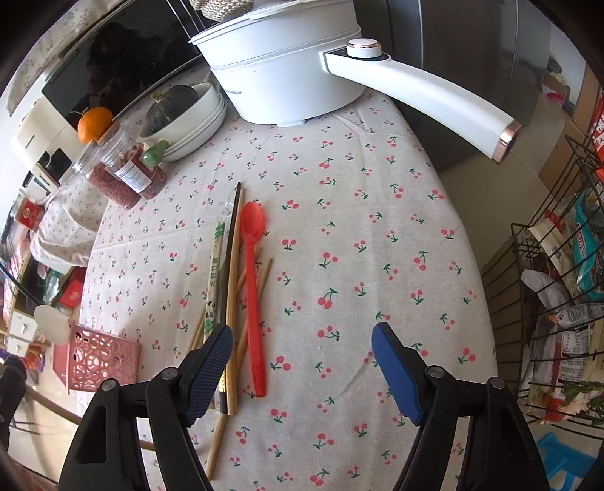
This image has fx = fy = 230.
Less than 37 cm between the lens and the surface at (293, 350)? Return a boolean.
true
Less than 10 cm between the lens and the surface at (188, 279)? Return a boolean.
false
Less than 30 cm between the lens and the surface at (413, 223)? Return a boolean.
true
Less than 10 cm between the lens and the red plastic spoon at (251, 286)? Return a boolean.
false
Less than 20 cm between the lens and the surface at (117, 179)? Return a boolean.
false
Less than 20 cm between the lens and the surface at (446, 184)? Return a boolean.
false
